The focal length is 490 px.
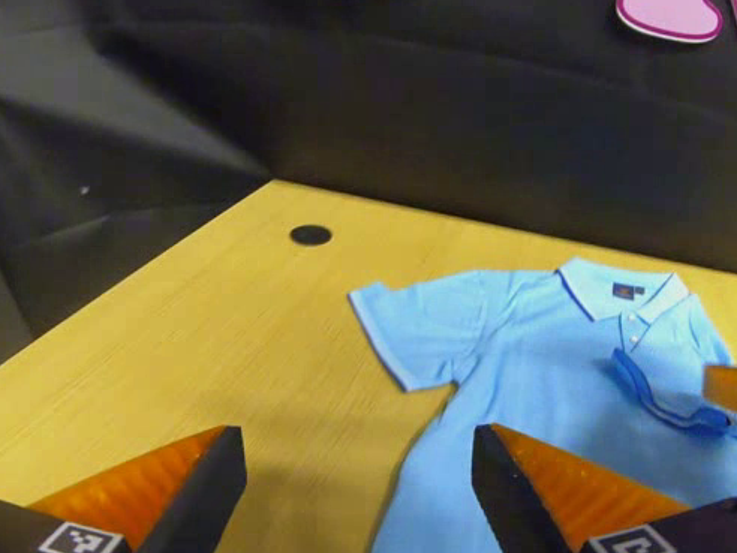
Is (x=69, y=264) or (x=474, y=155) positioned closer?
(x=474, y=155)

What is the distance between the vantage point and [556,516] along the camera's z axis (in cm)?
9.8

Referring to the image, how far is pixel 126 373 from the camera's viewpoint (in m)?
0.376

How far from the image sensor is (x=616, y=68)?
39.9cm

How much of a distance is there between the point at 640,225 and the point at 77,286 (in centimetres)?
81.5

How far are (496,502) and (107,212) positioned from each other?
0.716 meters

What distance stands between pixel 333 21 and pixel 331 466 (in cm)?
48.5

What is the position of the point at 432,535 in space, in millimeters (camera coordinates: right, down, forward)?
(39, 192, 269)

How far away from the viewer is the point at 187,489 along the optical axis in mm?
111

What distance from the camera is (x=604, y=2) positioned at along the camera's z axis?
13.80 inches

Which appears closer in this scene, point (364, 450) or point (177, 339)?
point (364, 450)

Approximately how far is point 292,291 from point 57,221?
425 mm

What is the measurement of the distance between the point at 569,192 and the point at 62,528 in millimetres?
594

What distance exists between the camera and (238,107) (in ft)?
1.972

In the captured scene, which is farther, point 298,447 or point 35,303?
point 35,303

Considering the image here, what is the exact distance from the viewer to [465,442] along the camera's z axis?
13.25 inches

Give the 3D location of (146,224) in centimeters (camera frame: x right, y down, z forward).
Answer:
(-35.0, -8.5, 70.2)

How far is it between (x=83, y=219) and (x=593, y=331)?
0.709 metres

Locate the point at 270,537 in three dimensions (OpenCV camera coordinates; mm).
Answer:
(-63, 193, 266)

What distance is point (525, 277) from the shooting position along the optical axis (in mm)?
539

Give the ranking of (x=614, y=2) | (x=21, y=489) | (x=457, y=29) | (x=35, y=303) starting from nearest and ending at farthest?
(x=21, y=489) < (x=614, y=2) < (x=457, y=29) < (x=35, y=303)

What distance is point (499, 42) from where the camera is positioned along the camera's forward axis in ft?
1.387

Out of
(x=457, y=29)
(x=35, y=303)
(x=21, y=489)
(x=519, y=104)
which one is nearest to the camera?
(x=21, y=489)
